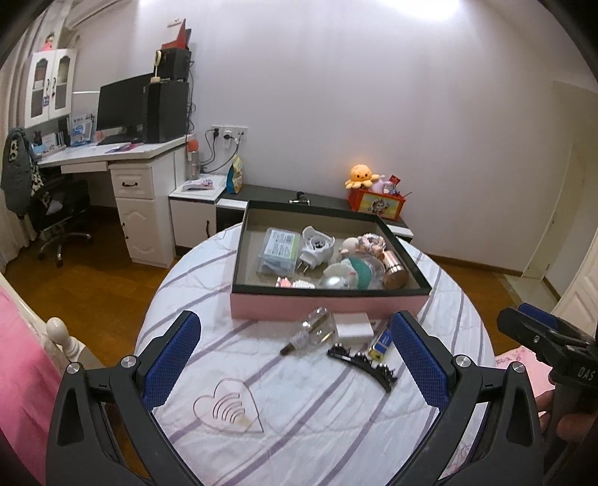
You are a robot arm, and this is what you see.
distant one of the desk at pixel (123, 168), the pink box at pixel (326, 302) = desk
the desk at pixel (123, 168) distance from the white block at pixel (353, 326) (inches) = 48.2
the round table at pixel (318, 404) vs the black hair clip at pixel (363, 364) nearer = round table
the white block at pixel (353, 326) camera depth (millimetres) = 267
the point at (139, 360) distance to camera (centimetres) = 6.2
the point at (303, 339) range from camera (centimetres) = 24.6
